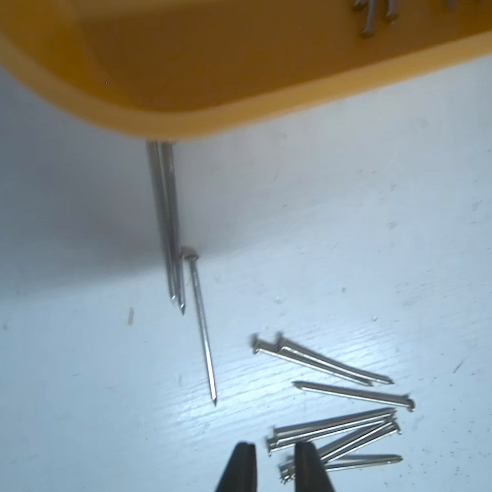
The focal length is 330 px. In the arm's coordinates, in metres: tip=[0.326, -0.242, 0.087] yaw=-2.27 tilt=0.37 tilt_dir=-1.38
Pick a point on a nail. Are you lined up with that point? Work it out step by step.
Nail: at (390, 399)
Spot straight below the gripper: (245, 348)
Error right in the picture: about 0.083 m
Error up in the picture: about -0.036 m
Picture right, in the arm's axes = (cos(yaw), sin(yaw)) = (cos(-2.27), sin(-2.27)) = (-0.644, -0.765)
Picture up, in the arm's axes = (-sin(yaw), cos(yaw)) = (0.765, -0.644)
Move = error right * picture right + error up * picture up = 0.083 * (-0.644, -0.765) + (-0.036) * (0.765, -0.644) = (-0.081, -0.040) m
New position = tip + move = (0.326, -0.242) + (-0.081, -0.040) = (0.245, -0.282) m
Distance to move = sqrt((-0.081)^2 + (-0.040)^2) = 0.090 m
Lined up (within 0.02 m)? 0.090 >= 0.02, so no
